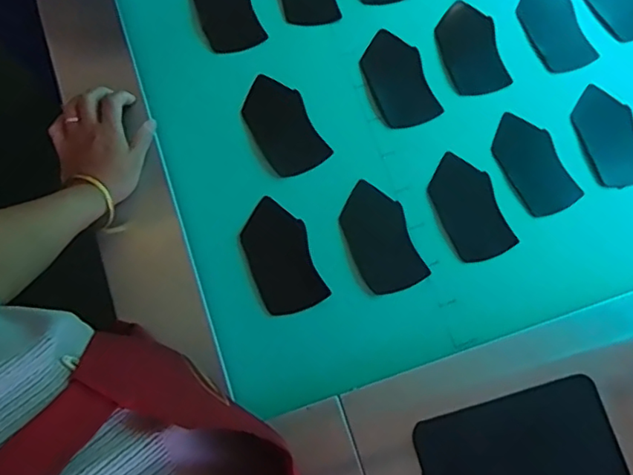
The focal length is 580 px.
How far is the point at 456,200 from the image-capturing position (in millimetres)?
714

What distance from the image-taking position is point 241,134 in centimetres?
73.2

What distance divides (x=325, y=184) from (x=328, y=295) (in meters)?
0.14

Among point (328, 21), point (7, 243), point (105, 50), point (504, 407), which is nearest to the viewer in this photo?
point (7, 243)

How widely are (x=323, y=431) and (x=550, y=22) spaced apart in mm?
620

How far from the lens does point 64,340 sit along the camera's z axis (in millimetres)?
291

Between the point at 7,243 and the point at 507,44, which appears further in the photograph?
the point at 507,44

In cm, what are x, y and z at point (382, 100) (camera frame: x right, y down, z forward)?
(8.6, -17.8, 75.3)

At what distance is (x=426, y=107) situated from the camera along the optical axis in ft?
2.46

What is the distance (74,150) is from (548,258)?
0.56 meters

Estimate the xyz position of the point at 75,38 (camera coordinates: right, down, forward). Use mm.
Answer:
(-430, -356, 1031)

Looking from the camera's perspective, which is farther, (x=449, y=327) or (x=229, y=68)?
(x=229, y=68)

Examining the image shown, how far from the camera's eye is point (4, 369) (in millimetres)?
245

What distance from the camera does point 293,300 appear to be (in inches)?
26.74

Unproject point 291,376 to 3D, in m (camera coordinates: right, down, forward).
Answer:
(-0.029, 0.162, 0.672)

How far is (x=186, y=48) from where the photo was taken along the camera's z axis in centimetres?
74.7

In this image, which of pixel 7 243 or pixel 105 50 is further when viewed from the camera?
pixel 105 50

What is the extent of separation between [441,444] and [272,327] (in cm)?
22.6

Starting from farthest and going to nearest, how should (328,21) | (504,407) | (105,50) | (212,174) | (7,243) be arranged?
(105,50) > (328,21) > (212,174) > (504,407) > (7,243)

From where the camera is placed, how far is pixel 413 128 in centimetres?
74.1

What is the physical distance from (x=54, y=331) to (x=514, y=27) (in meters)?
0.72

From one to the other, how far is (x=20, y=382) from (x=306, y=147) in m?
0.53

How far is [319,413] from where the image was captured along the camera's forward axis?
0.61 m
